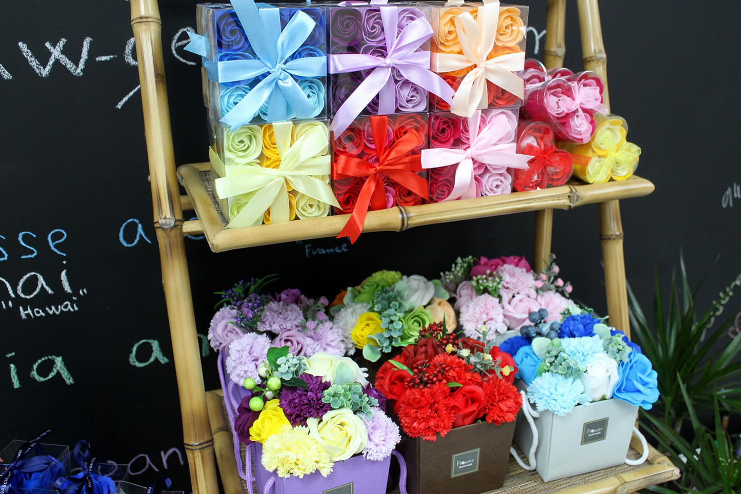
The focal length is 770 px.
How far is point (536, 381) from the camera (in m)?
0.86
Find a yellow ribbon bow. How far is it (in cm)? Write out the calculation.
Location: (281, 178)
Opposite edges: (229, 224), (328, 144)
Size in pixels = sqrt((328 - 229)^2 + (224 - 144)^2) = 127 px
Physical size ≈ 12.1 cm
Distance = focal length * physical size / size in pixels = 770 * 12.1 / 127 = 73.4 cm
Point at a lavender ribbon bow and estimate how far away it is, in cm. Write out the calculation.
Location: (384, 69)
Opposite edges: (331, 126), (433, 32)
Size in pixels = sqrt((433 - 331)^2 + (126 - 32)^2) = 139 px
Physical size ≈ 13.4 cm
Distance = focal length * physical size / size in pixels = 770 * 13.4 / 139 = 74.2 cm
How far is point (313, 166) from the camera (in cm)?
73.9
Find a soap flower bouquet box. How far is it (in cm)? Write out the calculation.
Location: (579, 392)
Opposite edges: (572, 305), (585, 472)
Size in pixels = sqrt((585 - 572)^2 + (472 - 305)^2) = 168 px
Physical size ≈ 19.1 cm
Distance = focal length * physical size / size in pixels = 770 * 19.1 / 168 = 87.5 cm
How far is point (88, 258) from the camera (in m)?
1.05
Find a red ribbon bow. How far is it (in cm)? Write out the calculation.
Location: (379, 170)
Opposite edges: (339, 237), (411, 129)
Size in pixels = sqrt((411 - 339)^2 + (237 - 129)^2) = 130 px
Physical size ≈ 13.0 cm
Distance = focal length * physical size / size in pixels = 770 * 13.0 / 130 = 77.0 cm
